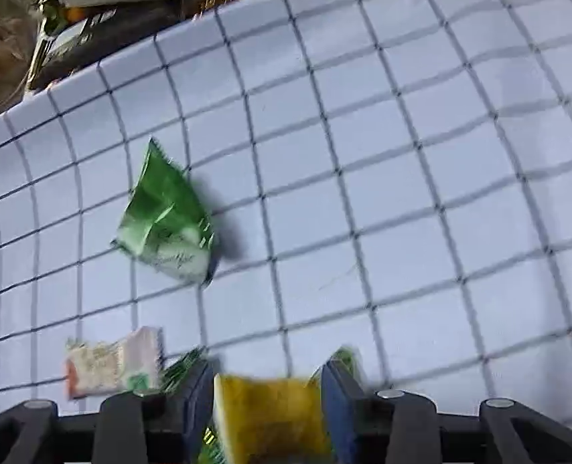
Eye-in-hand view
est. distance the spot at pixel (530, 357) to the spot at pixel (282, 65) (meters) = 0.206
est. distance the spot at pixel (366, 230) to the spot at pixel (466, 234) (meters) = 0.046
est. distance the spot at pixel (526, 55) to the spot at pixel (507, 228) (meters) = 0.100
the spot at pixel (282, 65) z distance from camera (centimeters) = 28.3
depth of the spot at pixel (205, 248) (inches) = 9.0
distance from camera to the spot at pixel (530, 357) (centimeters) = 18.1
